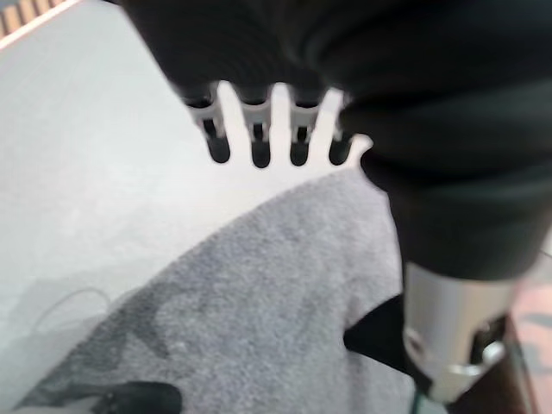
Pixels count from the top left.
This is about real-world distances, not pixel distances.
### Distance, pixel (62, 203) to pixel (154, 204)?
Estimated: 18.0 centimetres.

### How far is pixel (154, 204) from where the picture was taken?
I'd say 65.2 centimetres.

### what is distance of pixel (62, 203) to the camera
Somewhere near 58.5 centimetres.

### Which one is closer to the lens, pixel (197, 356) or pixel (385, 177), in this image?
Pixel (385, 177) is closer to the camera.

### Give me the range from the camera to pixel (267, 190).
78.2 centimetres or so.

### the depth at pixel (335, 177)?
The camera is 89.1 centimetres from pixel (335, 177).

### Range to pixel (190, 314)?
Pixel (190, 314) sits about 57.1 centimetres away.

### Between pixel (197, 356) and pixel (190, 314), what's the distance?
Best guess: 8.3 centimetres.

